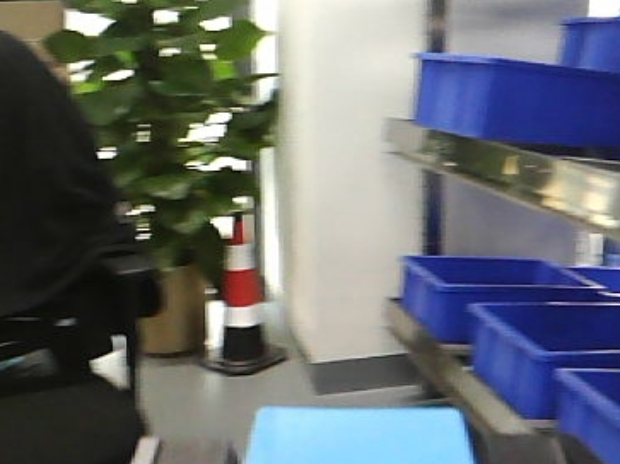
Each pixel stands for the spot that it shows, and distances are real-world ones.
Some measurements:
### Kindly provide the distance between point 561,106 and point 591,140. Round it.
Somewhere around 0.1 metres.

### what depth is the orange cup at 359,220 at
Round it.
I'd need a view that shows the orange cup, and this one doesn't.

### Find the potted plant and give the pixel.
175,75

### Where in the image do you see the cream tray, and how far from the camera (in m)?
I can't tell, because I don't see any cream tray.

